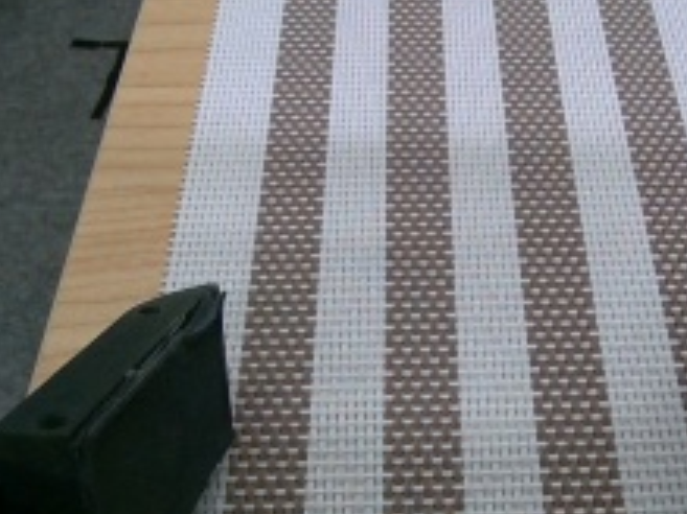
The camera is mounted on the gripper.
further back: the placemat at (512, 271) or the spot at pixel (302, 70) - The spot at pixel (302, 70).
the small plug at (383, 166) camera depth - No small plug visible.
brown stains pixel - Not in frame.
